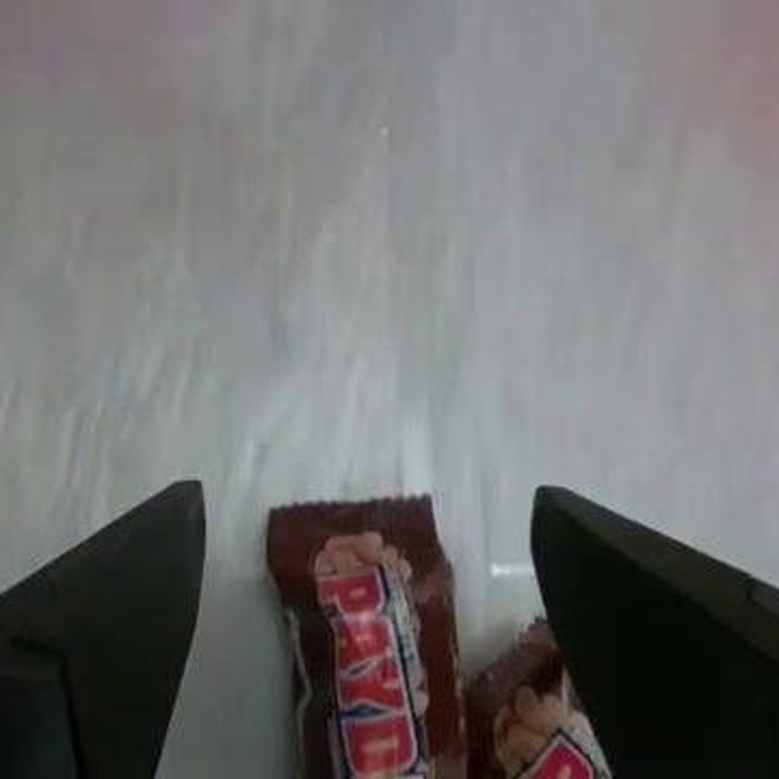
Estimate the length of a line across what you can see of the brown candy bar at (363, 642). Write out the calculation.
True size ~ 3.2 cm
Edges: (295, 649), (452, 635)
Size in the image = sqrt((452 - 295)**2 + (649 - 635)**2) = 158 px
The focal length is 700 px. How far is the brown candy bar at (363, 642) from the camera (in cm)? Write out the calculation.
Distance from the camera = focal length * true size / size in the image = 700 * 3.2 / 158 = 14.2 cm
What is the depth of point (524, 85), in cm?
21.5
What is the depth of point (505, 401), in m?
0.180
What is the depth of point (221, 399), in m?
0.175
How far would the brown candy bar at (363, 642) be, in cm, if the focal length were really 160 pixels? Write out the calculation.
Distance from the camera = focal length * true size / size in the image = 160 * 3.2 / 158 = 3.2 cm
